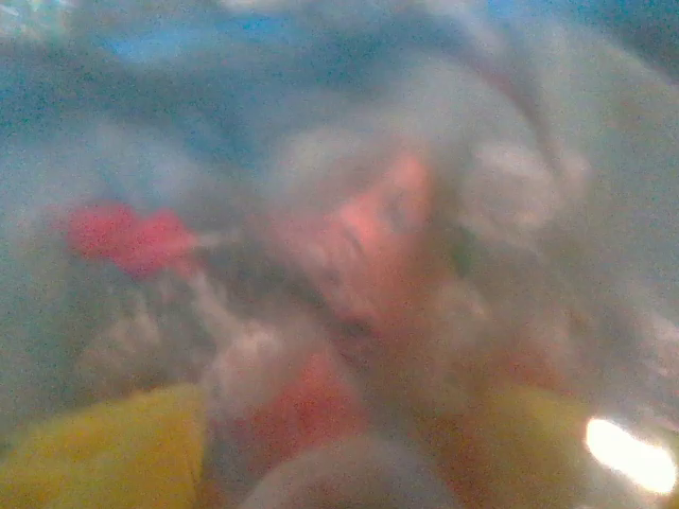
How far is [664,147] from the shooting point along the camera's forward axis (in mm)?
136

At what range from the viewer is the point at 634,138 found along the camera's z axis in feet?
0.338
